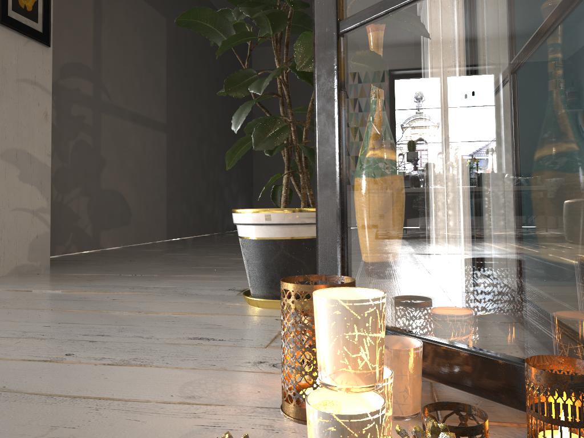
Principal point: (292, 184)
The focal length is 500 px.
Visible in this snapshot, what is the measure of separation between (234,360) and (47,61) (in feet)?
7.63

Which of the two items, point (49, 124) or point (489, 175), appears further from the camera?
point (49, 124)

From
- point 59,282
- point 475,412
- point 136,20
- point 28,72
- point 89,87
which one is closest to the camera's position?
point 475,412

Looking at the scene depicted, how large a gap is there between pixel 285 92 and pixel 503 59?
0.92m

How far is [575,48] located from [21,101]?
8.31 feet

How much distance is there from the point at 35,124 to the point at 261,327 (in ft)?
6.37

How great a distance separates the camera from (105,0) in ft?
13.4

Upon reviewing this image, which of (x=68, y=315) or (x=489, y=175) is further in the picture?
(x=68, y=315)

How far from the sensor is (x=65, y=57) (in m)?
3.55

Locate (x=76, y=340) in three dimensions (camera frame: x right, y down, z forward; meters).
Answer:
(-0.49, 0.35, 1.14)

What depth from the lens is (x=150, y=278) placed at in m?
2.21

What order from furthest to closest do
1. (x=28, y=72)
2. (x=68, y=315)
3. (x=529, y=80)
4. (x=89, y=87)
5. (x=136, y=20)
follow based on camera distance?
(x=136, y=20) > (x=89, y=87) > (x=28, y=72) > (x=68, y=315) > (x=529, y=80)

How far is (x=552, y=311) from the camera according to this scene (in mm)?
663

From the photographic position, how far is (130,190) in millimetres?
4393

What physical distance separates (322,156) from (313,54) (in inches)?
8.9

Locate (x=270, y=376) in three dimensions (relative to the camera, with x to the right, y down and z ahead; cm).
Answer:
(-4, 34, 88)

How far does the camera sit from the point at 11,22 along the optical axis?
7.99 ft

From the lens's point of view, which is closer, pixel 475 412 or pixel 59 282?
pixel 475 412

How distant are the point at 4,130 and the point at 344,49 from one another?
2005 millimetres

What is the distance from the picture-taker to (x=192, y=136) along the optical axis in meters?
5.80

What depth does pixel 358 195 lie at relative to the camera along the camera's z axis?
3.21 ft

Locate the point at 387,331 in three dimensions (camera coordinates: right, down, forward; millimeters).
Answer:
(169, 261, 894)

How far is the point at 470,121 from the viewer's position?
77 cm
